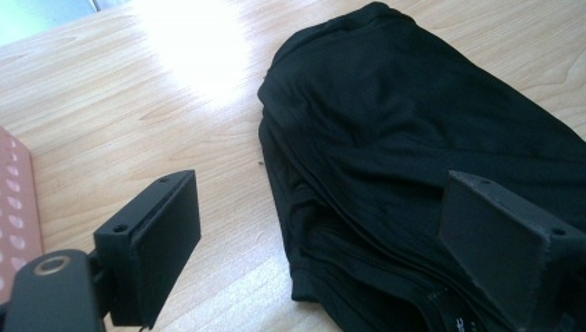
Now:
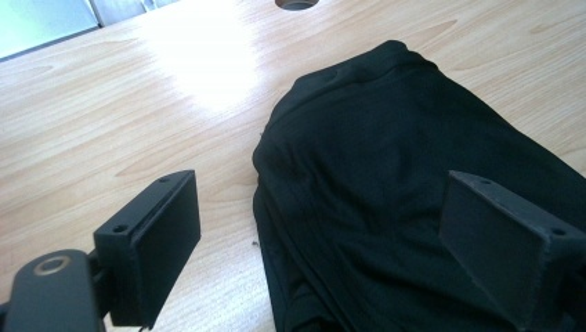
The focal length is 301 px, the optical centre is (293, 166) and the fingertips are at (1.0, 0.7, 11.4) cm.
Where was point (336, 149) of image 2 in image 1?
[327, 80]
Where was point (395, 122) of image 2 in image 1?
[376, 59]
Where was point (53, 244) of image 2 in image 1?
[90, 172]
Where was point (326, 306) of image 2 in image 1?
[319, 195]
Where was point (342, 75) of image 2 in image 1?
[331, 23]
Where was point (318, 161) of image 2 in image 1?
[312, 90]
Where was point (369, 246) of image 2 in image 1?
[355, 156]
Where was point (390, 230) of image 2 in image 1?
[372, 143]
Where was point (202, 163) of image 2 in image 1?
[214, 107]
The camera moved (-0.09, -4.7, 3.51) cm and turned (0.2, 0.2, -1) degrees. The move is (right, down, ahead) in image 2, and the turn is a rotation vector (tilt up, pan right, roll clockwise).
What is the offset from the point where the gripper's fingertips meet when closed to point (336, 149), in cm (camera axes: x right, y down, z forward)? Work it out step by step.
Match in image 1: (327, 80)
Lens distortion: small
Corrected for the turn = (327, 80) rotated by (-0.2, -0.2, 1) degrees = (327, 82)
Shift in y = 82 − 149 = -67 px
Pixels from centre = 82 − 166 = -84 px
Depth = (focal length × move down − pixels from centre × move ahead) ÷ shift = (301 × (-4.7) − (-84) × 3.51) ÷ (-67) = (-1414.7 − (-294.84)) ÷ (-67) = -1119.86 ÷ (-67) = 16.7 cm
Right of the camera = (x − centre x) × depth ÷ focal length = (336 − 293) × 16.7 ÷ 301 = 2.4 cm
Down from the camera = (y − centre y) × depth ÷ focal length = (149 − 166) × 16.7 ÷ 301 = -0.9 cm
Offset = (right, down, depth) − fingertips = (2.4, -0.9, 16.7) − (1.0, 0.7, 11.4) = (1.4, -1.6, 5.3) cm
Would closing now pinch that exact spot? no
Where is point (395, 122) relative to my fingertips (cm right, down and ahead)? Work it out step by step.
Match in image 1: (376, 59)
Lens distortion: small
Corrected for the turn = (376, 59) rotated by (-0.2, -0.2, 1) degrees = (377, 62)
Shift in y = 62 − 122 = -60 px
Pixels from centre = 62 − 166 = -104 px
Depth = (focal length × move down − pixels from centre × move ahead) ÷ shift = (301 × (-4.7) − (-104) × 3.51) ÷ (-60) = (-1414.7 − (-365.04)) ÷ (-60) = -1049.66 ÷ (-60) = 17.5 cm
Right of the camera = (x − centre x) × depth ÷ focal length = (395 − 293) × 17.5 ÷ 301 = 5.9 cm
Down from the camera = (y − centre y) × depth ÷ focal length = (122 − 166) × 17.5 ÷ 301 = -2.6 cm
Offset = (right, down, depth) − fingertips = (5.9, -2.6, 17.5) − (1.0, 0.7, 11.4) = (4.9, -3.3, 6.1) cm
Would closing now pinch that exact spot? no
